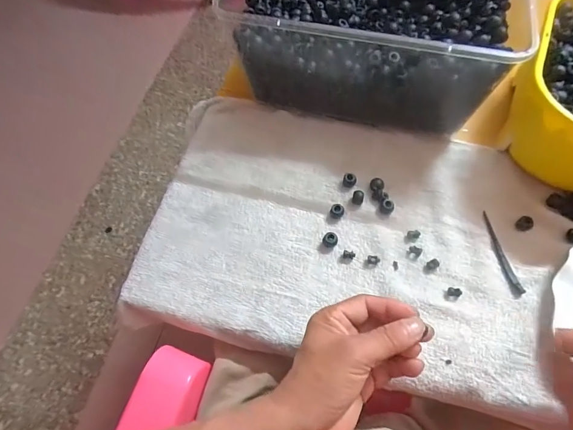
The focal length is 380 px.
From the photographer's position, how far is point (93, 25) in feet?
4.16

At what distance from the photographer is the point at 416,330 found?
0.29 m

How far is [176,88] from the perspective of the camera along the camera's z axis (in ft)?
4.06

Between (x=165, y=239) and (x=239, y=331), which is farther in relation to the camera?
(x=165, y=239)

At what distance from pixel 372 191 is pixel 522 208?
0.16 meters

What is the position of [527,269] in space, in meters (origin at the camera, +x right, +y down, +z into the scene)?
(0.244, 0.055, 0.379)

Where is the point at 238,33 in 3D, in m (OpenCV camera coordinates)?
(-0.051, -0.191, 0.398)

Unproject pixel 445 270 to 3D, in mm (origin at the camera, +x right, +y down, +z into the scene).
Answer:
(161, 56, 379)

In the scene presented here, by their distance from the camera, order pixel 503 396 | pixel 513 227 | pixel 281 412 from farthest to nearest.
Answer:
pixel 513 227 > pixel 503 396 > pixel 281 412

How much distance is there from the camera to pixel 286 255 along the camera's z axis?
0.40m

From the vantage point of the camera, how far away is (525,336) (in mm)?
342

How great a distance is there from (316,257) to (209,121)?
22.5 centimetres

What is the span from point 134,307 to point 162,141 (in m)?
0.85

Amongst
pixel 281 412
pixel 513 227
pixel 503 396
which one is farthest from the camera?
pixel 513 227

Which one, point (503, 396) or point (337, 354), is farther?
point (503, 396)

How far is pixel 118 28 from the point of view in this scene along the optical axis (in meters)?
1.41

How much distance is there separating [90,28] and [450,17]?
1255 mm

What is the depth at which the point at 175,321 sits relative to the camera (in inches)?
14.48

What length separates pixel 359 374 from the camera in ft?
0.87

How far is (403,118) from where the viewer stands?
43.7cm

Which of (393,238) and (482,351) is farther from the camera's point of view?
(393,238)

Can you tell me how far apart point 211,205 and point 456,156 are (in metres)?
0.29

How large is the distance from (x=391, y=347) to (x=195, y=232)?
0.778 feet
